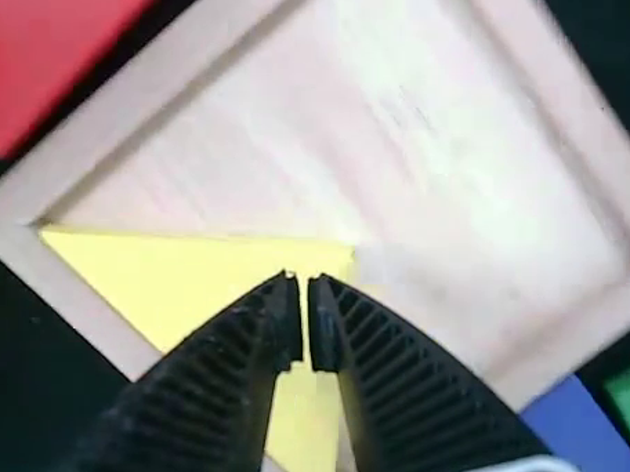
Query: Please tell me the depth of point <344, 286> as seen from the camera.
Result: ~12.7 cm
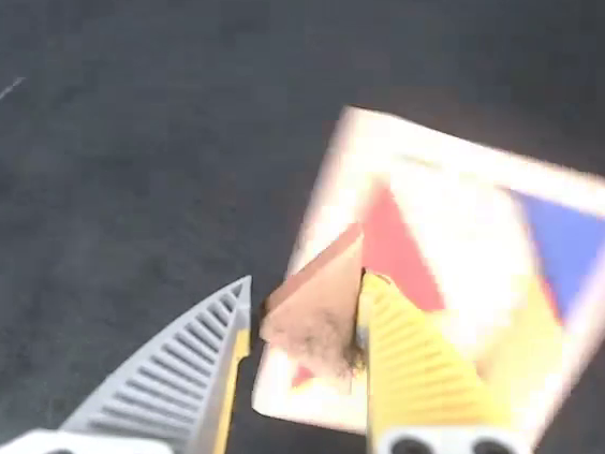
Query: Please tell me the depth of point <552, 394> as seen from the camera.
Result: ~20.4 cm
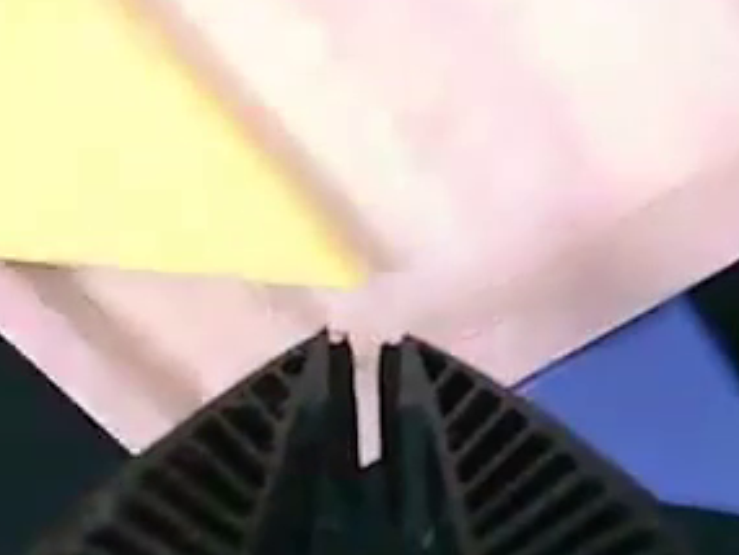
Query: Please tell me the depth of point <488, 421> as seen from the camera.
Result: ~11.6 cm
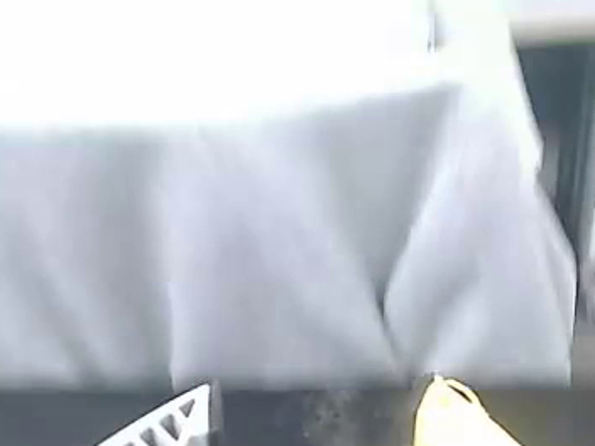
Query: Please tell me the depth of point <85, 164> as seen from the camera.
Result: ~57.9 cm
